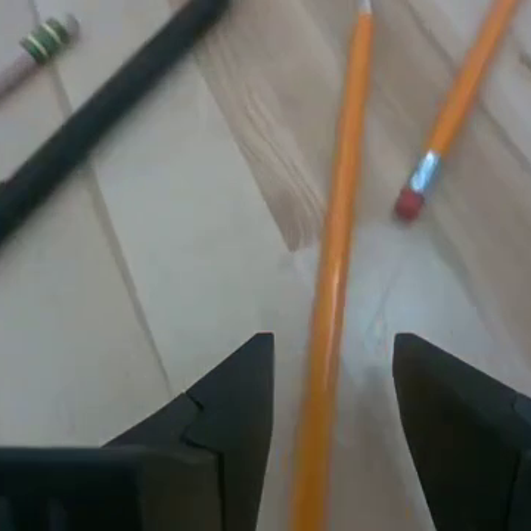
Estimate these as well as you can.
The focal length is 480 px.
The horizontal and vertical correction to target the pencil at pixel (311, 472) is 5 mm left and 29 mm down.
